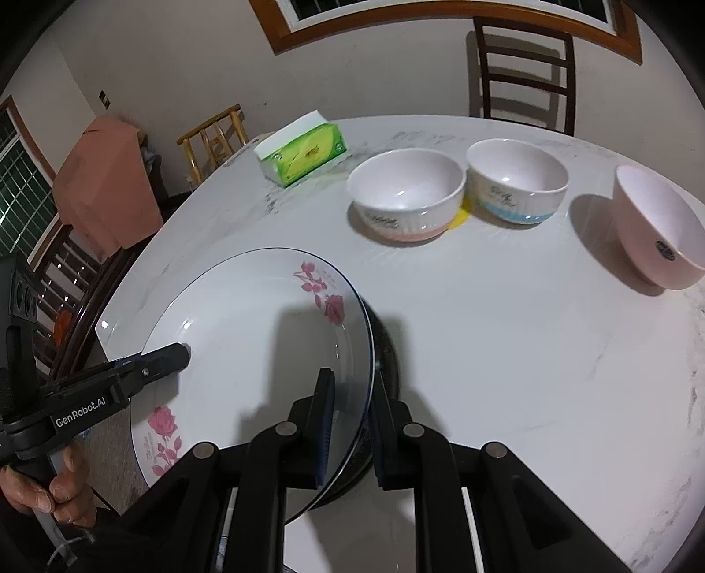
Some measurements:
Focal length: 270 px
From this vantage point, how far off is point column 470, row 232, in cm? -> 24.9 centimetres.
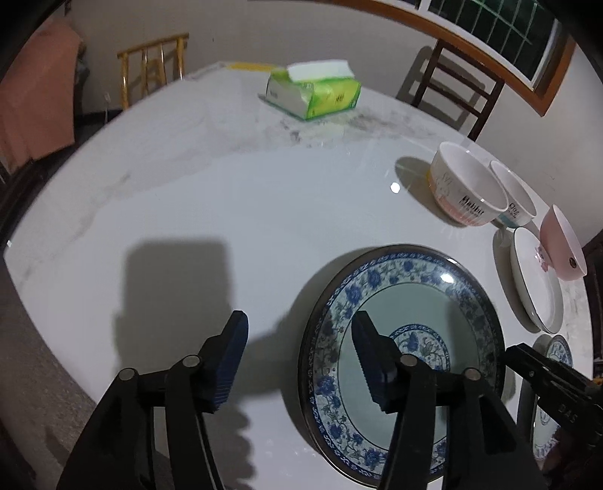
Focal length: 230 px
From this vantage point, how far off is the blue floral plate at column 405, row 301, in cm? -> 17.1 centimetres.
